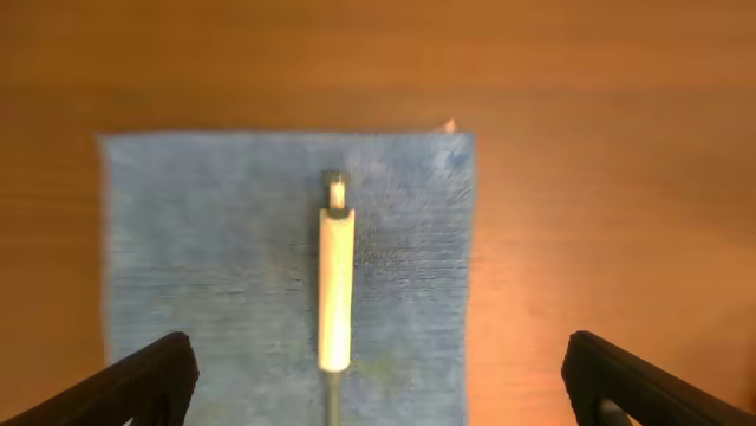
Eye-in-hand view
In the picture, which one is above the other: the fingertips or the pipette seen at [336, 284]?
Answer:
the pipette seen at [336, 284]
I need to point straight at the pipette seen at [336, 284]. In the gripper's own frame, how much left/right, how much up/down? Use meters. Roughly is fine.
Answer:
left: 0.04 m, down: 0.10 m
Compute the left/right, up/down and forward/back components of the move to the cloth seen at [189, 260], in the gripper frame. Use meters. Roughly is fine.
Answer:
left: 0.15 m, down: 0.09 m, forward: 0.17 m
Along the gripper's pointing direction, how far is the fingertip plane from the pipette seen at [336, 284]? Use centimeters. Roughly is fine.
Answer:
17 cm
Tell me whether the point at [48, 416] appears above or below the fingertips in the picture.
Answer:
below
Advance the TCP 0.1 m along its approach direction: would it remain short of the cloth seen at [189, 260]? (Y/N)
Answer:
Y
